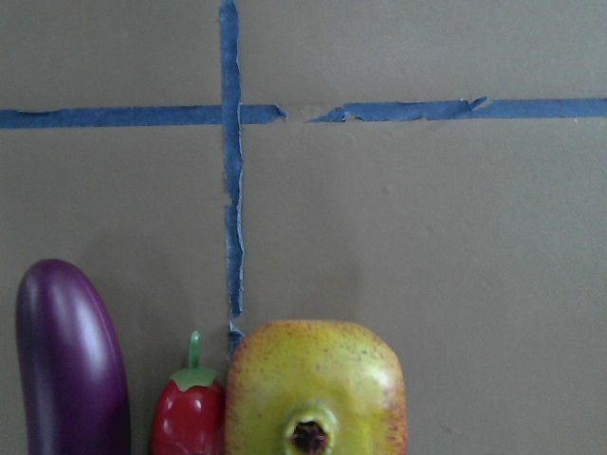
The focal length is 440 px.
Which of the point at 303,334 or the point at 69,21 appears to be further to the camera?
the point at 69,21

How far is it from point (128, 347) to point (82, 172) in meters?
0.09

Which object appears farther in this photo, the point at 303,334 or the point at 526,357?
the point at 526,357

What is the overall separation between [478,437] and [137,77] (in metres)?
0.26

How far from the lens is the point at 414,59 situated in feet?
0.77

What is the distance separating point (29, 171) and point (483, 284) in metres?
0.24

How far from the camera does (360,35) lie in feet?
0.77

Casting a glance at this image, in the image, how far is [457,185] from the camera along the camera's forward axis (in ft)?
0.76

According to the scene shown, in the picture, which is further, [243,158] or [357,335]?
[243,158]

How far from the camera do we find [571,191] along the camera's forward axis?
0.23 metres

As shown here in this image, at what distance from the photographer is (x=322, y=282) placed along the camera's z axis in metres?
0.23

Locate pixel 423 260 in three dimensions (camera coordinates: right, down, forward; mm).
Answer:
(62, 18, 231)

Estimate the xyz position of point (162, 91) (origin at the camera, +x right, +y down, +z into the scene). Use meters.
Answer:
(-0.074, -0.070, 0.229)

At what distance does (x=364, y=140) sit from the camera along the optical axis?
0.761ft

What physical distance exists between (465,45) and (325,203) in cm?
11.4

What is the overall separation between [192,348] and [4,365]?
0.10 meters

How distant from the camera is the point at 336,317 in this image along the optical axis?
22.8 centimetres

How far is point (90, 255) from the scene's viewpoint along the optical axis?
0.23 meters

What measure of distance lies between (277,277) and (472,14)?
17.6 centimetres

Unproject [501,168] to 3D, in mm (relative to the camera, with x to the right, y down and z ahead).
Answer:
(105, -31, 234)

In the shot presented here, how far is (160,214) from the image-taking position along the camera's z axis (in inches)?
8.92
